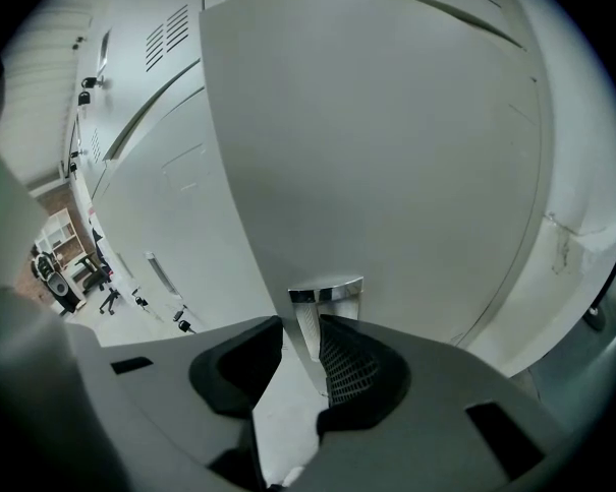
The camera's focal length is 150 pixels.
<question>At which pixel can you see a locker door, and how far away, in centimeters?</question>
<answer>[386, 135], 7.7 cm</answer>
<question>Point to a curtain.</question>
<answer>This image doesn't seem to have a curtain in it.</answer>
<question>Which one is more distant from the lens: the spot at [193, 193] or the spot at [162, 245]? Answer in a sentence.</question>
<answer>Depth comparison of the spot at [193, 193] and the spot at [162, 245]: the farther is the spot at [162, 245].</answer>
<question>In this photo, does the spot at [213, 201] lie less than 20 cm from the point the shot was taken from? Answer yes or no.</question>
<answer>Yes.</answer>
